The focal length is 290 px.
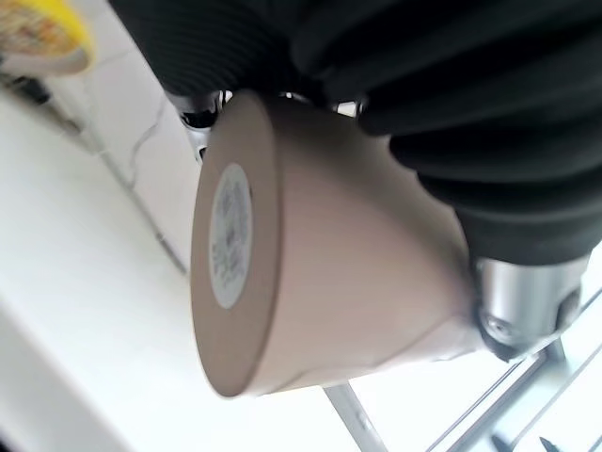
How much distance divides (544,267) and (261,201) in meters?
0.07

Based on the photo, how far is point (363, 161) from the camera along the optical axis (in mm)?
76

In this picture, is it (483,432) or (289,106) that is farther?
(483,432)

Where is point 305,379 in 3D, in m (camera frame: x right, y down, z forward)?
(-0.001, 0.035, 0.075)

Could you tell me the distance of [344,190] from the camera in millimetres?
70

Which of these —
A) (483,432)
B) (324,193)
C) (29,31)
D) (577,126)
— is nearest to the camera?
(577,126)

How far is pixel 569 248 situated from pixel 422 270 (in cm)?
3.0

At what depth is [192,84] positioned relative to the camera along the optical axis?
85 millimetres

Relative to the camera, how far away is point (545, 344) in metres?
0.09

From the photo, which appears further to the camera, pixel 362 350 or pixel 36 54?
pixel 36 54

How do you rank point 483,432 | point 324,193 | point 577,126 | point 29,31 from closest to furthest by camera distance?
point 577,126
point 324,193
point 29,31
point 483,432

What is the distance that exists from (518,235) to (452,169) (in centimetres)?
2.2

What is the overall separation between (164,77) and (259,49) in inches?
1.22

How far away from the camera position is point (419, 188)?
82mm

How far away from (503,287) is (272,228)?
6.1 centimetres

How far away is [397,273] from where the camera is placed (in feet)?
0.24

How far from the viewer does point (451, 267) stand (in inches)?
3.25

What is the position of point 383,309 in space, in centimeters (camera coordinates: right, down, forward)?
(1.9, 1.7, 7.4)

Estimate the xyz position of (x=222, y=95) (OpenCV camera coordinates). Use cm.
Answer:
(-2.8, -4.9, 9.8)

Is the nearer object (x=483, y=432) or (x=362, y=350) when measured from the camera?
(x=362, y=350)

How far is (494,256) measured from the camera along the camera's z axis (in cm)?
7.1

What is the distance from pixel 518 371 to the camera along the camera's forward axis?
4.292ft
